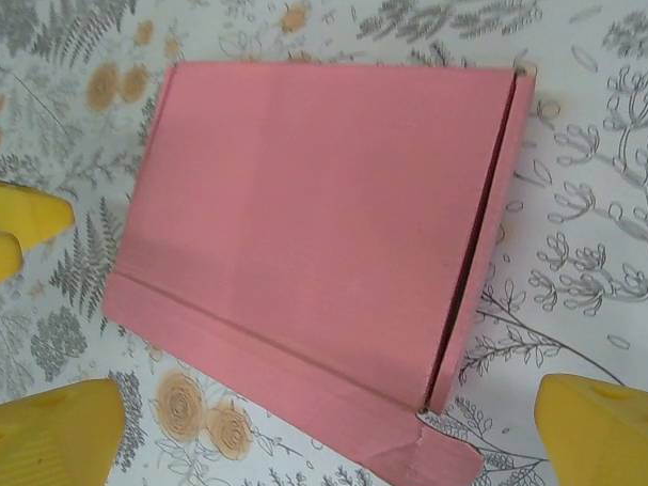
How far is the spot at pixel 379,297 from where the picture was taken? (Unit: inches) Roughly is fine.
The spot at pixel 379,297 sits about 6in away.
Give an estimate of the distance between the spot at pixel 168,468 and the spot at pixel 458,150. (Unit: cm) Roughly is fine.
roughly 24cm
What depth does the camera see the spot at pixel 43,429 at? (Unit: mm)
Maybe 70mm.
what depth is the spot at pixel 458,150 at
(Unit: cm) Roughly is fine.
About 16cm from the camera.
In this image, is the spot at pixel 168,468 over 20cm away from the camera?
yes
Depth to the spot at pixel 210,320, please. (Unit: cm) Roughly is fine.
About 20cm from the camera.
